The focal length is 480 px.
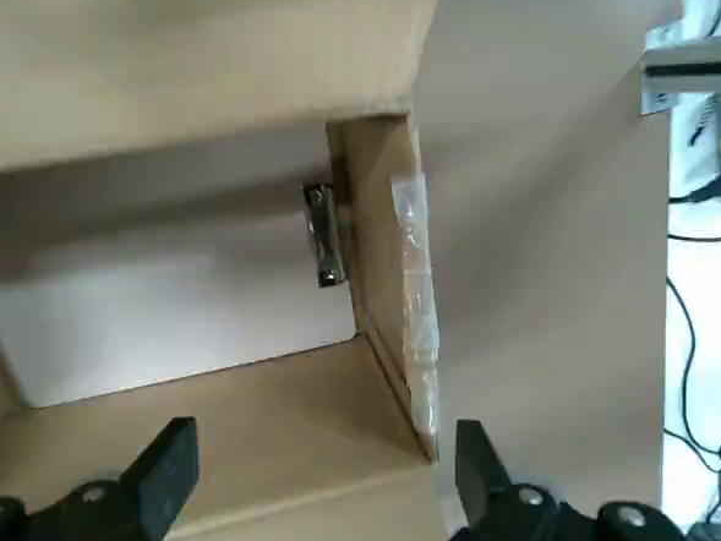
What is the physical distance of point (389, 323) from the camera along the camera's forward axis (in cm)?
34.3

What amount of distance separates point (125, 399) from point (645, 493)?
0.72 metres

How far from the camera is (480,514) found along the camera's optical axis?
0.11 m

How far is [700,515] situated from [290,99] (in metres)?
0.90

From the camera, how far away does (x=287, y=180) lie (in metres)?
0.42

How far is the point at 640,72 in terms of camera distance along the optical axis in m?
0.46

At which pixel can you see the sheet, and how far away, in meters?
[169,306], 0.436 meters

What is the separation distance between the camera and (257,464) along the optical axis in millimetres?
327

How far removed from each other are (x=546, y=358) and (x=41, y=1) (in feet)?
1.81

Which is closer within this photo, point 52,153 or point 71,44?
point 71,44

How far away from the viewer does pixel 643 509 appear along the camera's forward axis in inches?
3.58

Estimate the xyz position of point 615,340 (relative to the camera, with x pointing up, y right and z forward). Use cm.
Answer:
(-8.6, 30.9, 57.6)

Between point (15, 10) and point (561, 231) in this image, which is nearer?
point (15, 10)

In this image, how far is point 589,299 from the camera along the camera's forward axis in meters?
0.54

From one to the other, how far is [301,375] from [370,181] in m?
0.20

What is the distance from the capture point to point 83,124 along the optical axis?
0.21 meters

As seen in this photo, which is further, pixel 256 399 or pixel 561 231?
pixel 561 231

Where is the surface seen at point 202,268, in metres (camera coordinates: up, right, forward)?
(0.002, -0.144, 0.430)
